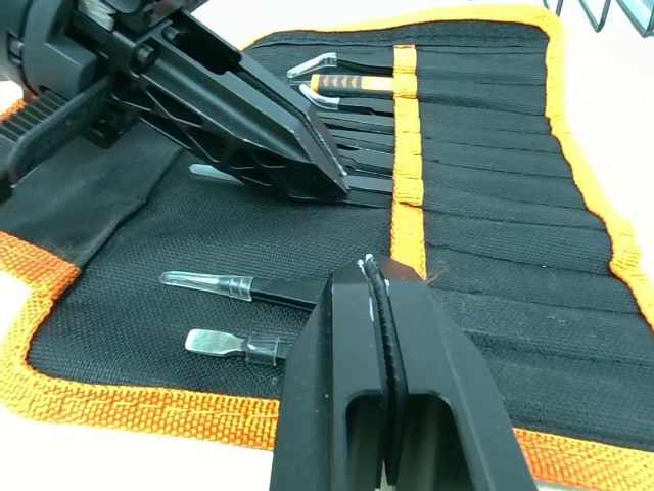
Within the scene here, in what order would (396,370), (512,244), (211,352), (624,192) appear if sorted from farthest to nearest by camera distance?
(624,192) > (512,244) > (211,352) > (396,370)

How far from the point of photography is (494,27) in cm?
19.7

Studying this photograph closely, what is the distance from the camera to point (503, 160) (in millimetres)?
154

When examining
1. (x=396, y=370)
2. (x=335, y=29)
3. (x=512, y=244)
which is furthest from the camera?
(x=335, y=29)

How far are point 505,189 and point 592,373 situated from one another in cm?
6.9

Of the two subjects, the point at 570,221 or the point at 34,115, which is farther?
the point at 570,221

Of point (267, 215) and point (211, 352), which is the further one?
point (267, 215)

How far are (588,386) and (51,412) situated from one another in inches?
5.01

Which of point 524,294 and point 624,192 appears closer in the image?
point 524,294

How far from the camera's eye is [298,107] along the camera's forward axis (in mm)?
134

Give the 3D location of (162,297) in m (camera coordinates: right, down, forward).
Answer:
(-0.047, 0.016, 0.115)

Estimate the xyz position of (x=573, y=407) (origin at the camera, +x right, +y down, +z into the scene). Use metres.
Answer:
(0.056, 0.038, 0.090)

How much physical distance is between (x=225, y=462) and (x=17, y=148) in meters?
0.092

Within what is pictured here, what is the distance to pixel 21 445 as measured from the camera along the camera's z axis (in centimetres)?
9.1

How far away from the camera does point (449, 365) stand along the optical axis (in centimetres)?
6.1

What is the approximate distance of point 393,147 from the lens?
15.9 centimetres

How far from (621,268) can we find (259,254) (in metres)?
0.107

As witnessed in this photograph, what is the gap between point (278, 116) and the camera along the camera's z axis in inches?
4.84

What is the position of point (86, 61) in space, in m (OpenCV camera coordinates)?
(-0.066, -0.050, 0.109)

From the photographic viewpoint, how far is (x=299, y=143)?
125 mm

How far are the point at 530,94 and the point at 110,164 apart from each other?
0.599 ft

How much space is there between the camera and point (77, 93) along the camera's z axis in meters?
0.113

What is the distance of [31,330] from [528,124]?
0.194 metres
